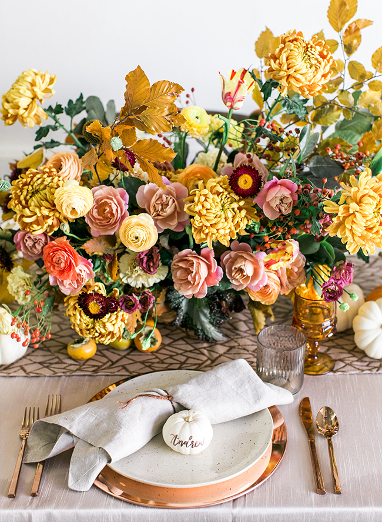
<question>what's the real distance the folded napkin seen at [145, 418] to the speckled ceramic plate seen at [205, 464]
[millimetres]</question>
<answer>approx. 127 mm</answer>
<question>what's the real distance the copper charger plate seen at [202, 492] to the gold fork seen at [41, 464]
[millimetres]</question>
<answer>approx. 270 mm</answer>
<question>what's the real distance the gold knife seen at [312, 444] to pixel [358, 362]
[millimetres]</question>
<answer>approx. 288 mm</answer>
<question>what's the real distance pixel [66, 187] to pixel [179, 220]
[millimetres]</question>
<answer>approx. 211 mm</answer>
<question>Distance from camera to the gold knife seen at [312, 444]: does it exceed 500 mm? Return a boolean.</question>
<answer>true</answer>
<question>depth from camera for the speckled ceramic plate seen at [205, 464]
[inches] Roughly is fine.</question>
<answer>approx. 46 in</answer>
